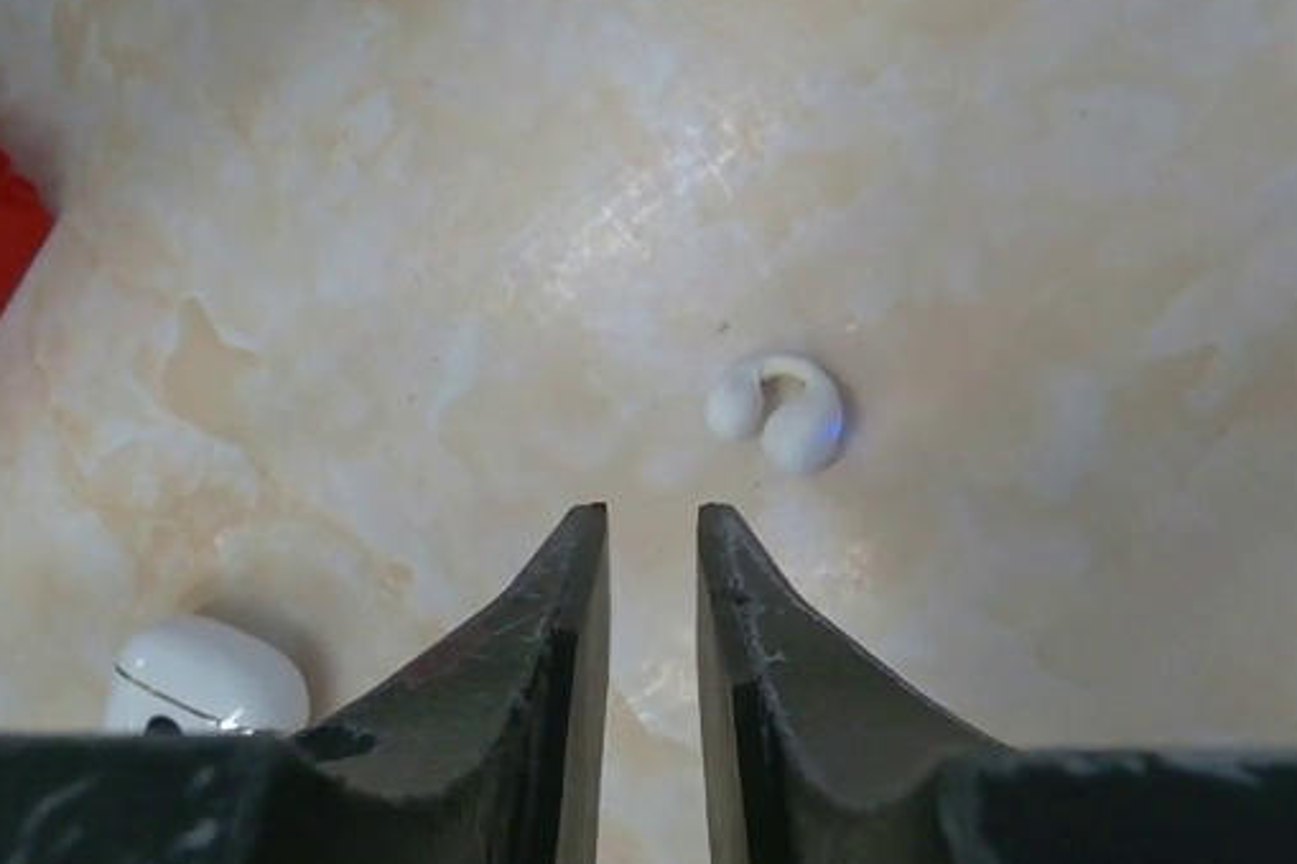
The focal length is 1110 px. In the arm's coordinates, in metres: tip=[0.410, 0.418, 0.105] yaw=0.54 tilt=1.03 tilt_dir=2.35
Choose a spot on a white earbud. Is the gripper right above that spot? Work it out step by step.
White earbud: pixel (798, 439)
Spot straight below the gripper: (804, 521)
Offset right in the picture ~ 0.001 m
Offset up in the picture ~ 0.017 m
Picture right, in the arm's axes = (cos(yaw), sin(yaw)) = (cos(0.54), sin(0.54)) = (0.858, 0.514)
Picture up, in the arm's axes = (-sin(yaw), cos(yaw)) = (-0.514, 0.858)
Move = offset right * picture right + offset up * picture up = 0.001 * (0.858, 0.514) + 0.017 * (-0.514, 0.858) = (-0.008, 0.015) m
Goal = tip + move = (0.410, 0.418) + (-0.008, 0.015) = (0.402, 0.433) m
Length of the move = sqrt((-0.008)**2 + 0.015**2) = 0.017 m
Lined up (within 0.02 m)? 0.017 < 0.02, so yes
